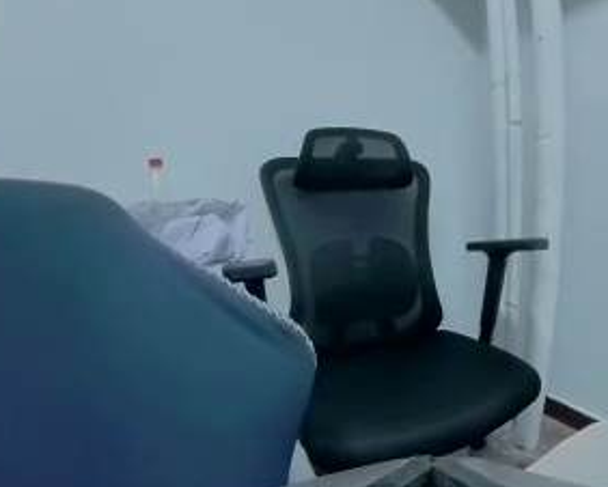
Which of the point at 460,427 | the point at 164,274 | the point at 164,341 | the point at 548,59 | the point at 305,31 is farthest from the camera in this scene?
the point at 305,31

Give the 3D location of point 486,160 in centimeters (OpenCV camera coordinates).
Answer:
(73.7, -38.2, 123.3)

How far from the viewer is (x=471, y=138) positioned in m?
1.211

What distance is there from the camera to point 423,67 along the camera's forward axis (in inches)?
45.27

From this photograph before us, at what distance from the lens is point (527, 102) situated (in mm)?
794

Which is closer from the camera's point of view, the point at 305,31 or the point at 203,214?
the point at 203,214

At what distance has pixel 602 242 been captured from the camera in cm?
72.1

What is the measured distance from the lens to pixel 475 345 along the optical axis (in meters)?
0.710

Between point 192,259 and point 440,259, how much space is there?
3.122 ft

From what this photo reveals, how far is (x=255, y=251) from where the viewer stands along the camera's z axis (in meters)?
1.021

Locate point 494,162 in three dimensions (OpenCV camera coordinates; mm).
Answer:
(576, -279, 908)

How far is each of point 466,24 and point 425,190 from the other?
0.866m

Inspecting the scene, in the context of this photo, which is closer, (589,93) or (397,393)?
(397,393)

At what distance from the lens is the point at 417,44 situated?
1.144 meters

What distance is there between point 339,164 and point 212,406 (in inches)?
31.67

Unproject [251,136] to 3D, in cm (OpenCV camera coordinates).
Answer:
(-16.3, -31.3, 101.3)

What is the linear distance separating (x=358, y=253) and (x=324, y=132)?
1.165 ft

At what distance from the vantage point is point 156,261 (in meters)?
0.259

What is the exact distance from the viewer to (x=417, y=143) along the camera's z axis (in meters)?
1.151

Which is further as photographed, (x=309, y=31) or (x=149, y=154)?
(x=309, y=31)

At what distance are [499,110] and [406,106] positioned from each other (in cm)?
34.8

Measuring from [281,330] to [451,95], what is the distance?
1250mm

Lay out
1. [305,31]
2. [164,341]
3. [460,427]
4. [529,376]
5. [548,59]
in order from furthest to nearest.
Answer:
1. [305,31]
2. [548,59]
3. [529,376]
4. [460,427]
5. [164,341]
